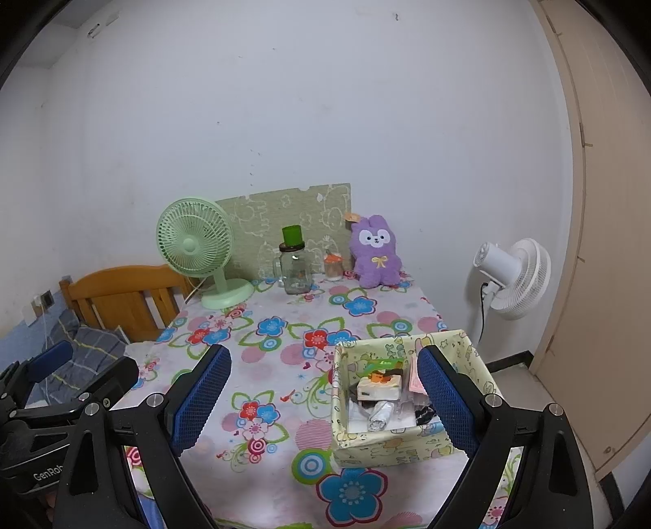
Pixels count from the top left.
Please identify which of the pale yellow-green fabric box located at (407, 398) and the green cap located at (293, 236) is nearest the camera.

The pale yellow-green fabric box is in front.

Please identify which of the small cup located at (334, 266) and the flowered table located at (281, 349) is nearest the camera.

The flowered table is in front.

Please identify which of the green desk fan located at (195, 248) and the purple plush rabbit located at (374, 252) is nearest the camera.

The green desk fan is in front.

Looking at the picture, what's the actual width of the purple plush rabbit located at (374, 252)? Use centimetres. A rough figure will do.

roughly 13 centimetres

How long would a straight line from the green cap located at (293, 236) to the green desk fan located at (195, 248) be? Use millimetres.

That's roughly 256 millimetres.

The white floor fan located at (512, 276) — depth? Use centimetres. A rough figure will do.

About 63 centimetres from the camera.

